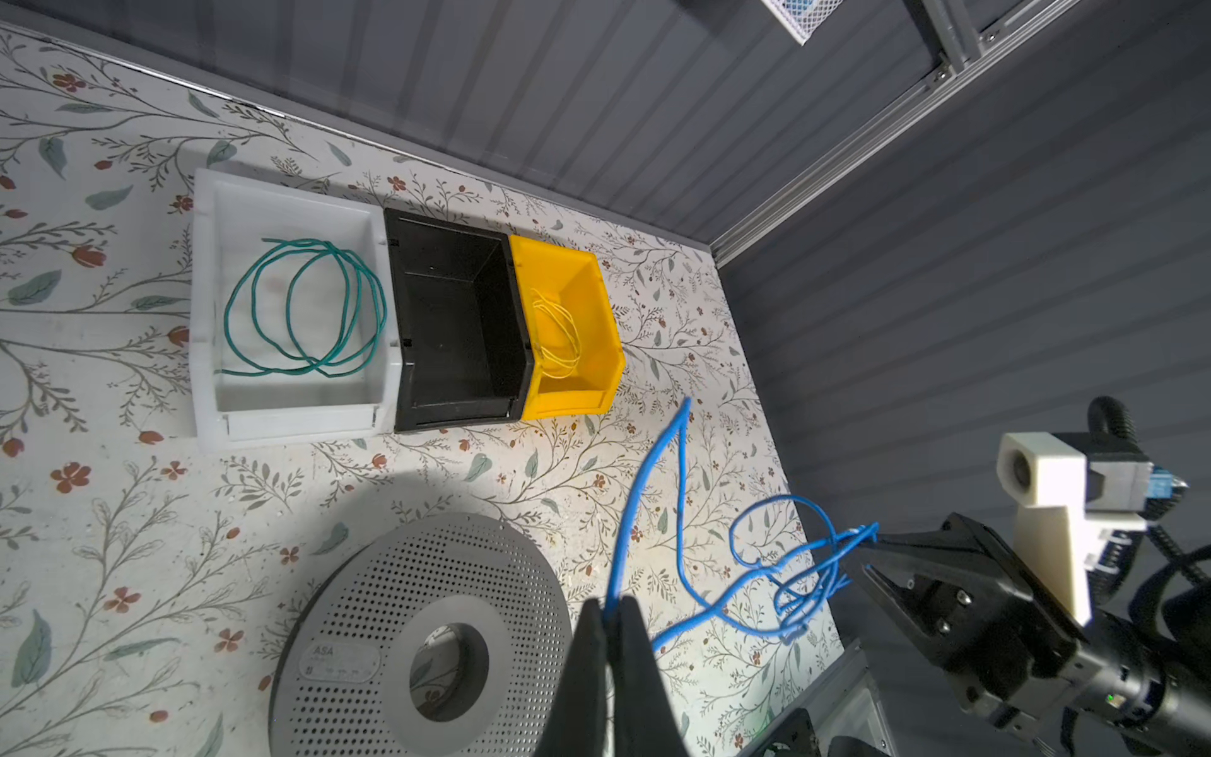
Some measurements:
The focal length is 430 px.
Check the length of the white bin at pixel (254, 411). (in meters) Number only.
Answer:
0.185
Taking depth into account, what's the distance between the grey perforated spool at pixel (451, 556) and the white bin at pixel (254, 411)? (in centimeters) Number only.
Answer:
16.8
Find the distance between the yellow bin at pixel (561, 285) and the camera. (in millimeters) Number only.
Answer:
554
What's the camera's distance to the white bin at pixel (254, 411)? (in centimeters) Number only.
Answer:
29.8
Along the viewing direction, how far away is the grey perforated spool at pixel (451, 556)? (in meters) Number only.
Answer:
0.321
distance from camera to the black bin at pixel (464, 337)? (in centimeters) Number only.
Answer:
46.4
